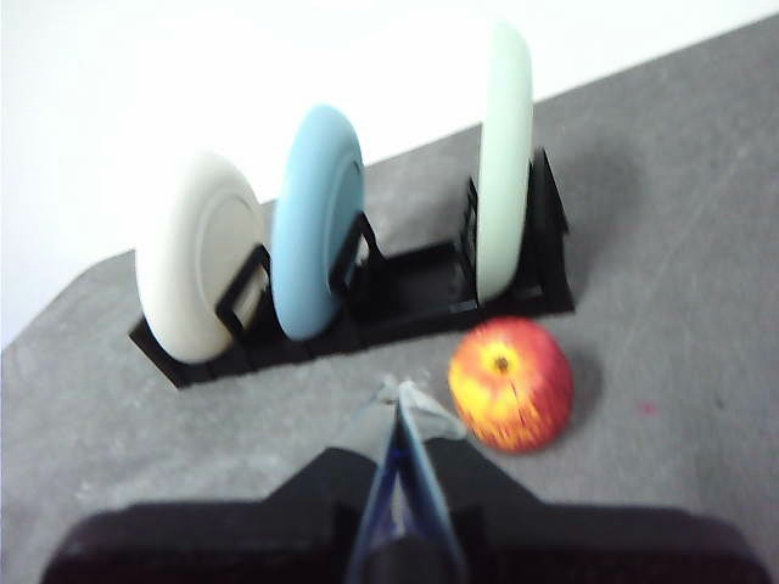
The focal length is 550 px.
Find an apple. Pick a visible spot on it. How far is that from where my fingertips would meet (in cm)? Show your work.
Where the fingertips would meet: at (398, 396), depth ≈ 13.4 cm
Apple: at (511, 383), depth ≈ 30.2 cm
Ahead = object depth − fingertip depth = 30.2 − 13.4 = 16.8 cm
Right of the fingertips ≈ 6.2 cm
Down from the fingertips ≈ 2.6 cm
Straight-line distance = √(ahead² + right² + down²) = √(16.8² + 6.2² + 2.6²) = 18.1 cm
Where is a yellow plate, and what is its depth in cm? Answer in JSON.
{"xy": [195, 256], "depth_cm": 46.7}
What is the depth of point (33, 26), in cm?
80.7
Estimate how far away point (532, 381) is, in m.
0.300
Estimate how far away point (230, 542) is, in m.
0.053
